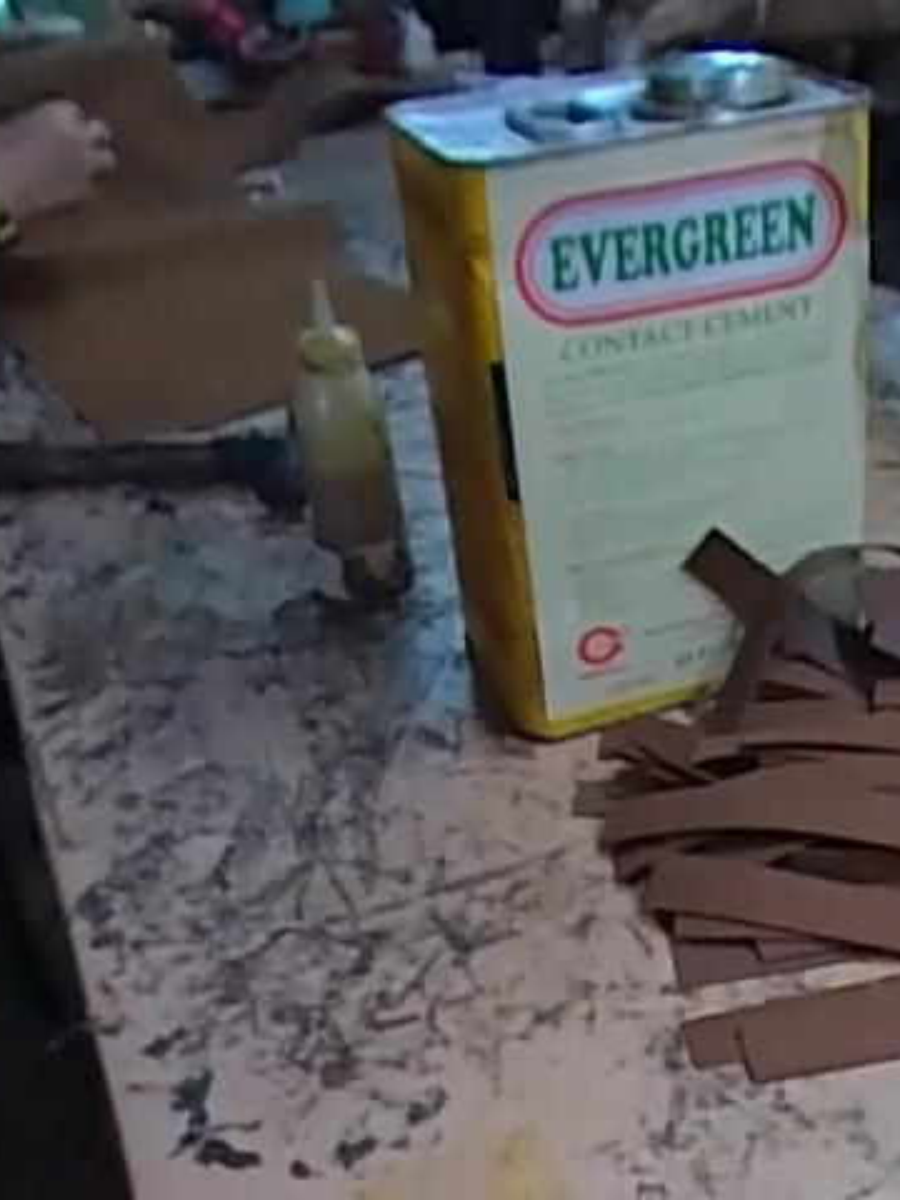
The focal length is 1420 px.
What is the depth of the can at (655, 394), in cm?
55.9
